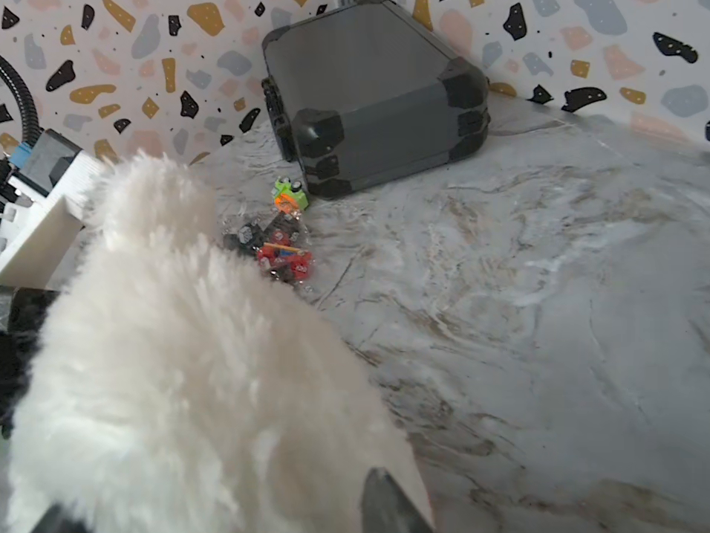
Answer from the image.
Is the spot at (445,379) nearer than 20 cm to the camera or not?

No.

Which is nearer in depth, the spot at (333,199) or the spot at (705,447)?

spot at (705,447)

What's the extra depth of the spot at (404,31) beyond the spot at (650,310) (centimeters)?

20.8

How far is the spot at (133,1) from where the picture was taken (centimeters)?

62.9

